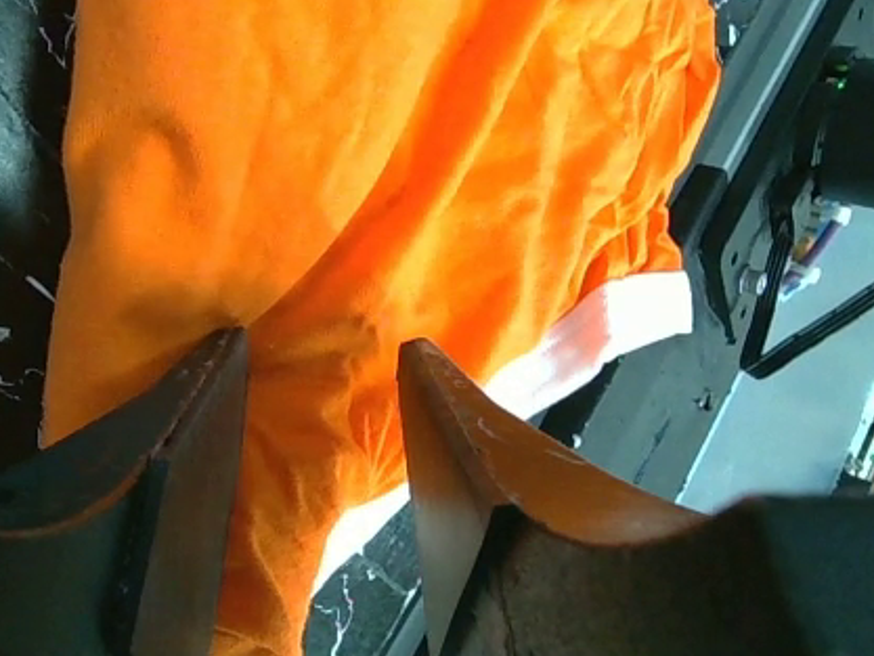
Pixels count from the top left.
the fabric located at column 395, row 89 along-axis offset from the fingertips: 3.3 cm.
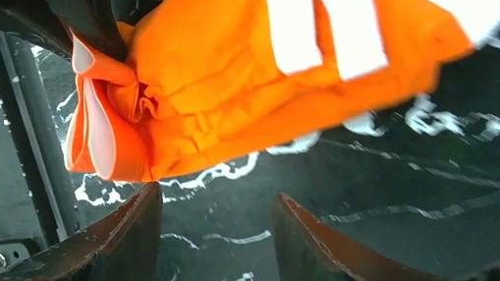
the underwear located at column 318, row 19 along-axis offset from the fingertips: 6.0 cm.
